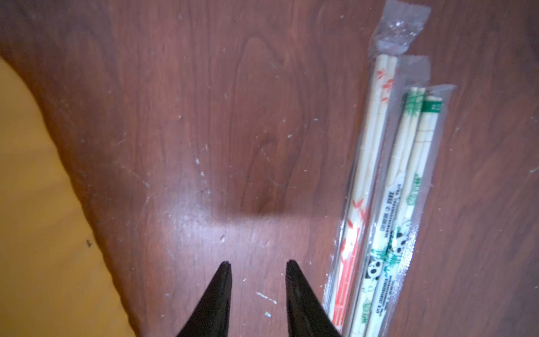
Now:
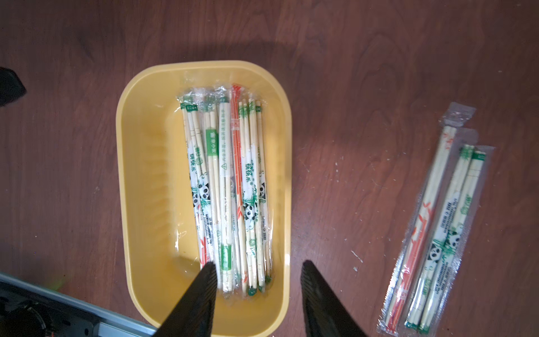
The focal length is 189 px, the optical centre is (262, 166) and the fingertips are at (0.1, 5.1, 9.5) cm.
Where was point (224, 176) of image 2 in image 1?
out of view
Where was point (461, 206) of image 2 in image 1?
[407, 194]
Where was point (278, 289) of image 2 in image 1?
out of view
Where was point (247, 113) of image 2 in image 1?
out of view
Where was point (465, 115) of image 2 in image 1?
[411, 26]
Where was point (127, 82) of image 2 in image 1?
out of view
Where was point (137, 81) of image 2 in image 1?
out of view
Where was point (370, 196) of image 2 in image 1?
[270, 205]
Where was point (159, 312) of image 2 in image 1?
out of view
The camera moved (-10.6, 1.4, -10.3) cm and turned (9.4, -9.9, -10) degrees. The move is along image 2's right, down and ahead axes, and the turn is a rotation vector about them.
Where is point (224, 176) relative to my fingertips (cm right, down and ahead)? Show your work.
In image 1: out of view, so can't triangulate
Depth by eye ≈ 20.9 cm
Right of the camera = (x − centre x) × depth / focal length = (224 − 262) × 20.9 / 189 = -4.2 cm
Down from the camera = (y − centre y) × depth / focal length = (176 − 166) × 20.9 / 189 = 1.1 cm
From the fingertips = (right, down, depth) − fingertips = (-4.2, 1.1, 20.9) − (0.1, 5.1, 9.5) = (-4.3, -4.0, 11.4) cm
Is that point where the fingertips would close? no
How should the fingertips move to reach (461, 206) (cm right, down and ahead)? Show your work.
In image 1: (407, 194)
Lens distortion: small
With the camera's turn undone = (407, 194) rotated by (-9.4, 9.9, 10) degrees = (466, 269)
Shift in y = 269 − 206 = 63 px
Pixels from centre = 269 − 166 = 103 px
Depth = (focal length × move down − pixels from centre × move ahead) / shift = (189 × 1.4 − 103 × (-10.3)) / 63 = (264.6 − (-1060.9)) / 63 = 1325.5 / 63 = 21.0 cm
Right of the camera ≈ 22.2 cm
Down from the camera ≈ 4.2 cm
From the fingertips = (right, down, depth) − fingertips = (22.2, 4.2, 21.0) − (0.1, 5.1, 9.5) = (22.1, -0.9, 11.5) cm
Is that point where the fingertips would close? no
